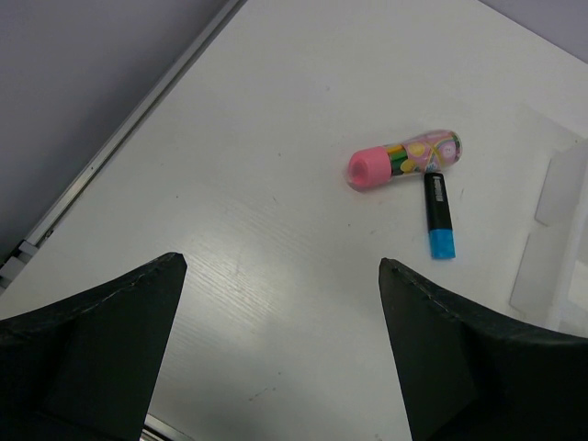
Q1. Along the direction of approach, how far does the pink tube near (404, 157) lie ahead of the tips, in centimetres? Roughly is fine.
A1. About 23 centimetres.

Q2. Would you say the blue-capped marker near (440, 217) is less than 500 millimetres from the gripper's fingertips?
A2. yep

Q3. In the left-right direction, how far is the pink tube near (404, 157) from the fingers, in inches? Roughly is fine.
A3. 5 inches to the right, more or less.

